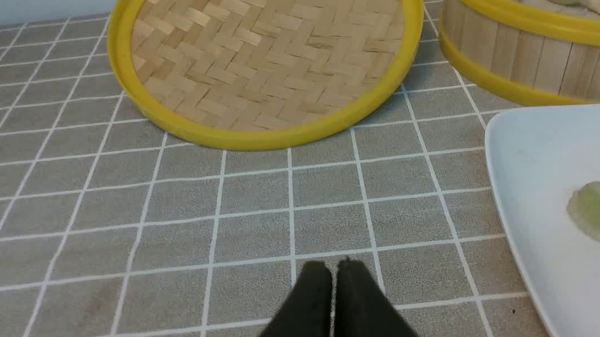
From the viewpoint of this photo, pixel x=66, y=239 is 32.1 centimeters away.
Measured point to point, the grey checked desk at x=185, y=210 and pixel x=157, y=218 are 1.8 centimeters apart.
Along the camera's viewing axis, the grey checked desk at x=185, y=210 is 33.0 centimeters out.
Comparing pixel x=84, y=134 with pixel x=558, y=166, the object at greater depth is pixel x=84, y=134.
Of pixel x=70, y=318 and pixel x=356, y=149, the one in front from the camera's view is pixel x=70, y=318.
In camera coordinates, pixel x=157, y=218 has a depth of 32.8 centimeters.
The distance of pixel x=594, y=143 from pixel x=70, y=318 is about 33.3 centimeters.
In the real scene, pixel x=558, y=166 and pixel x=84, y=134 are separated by 34.3 centimeters, point to point.
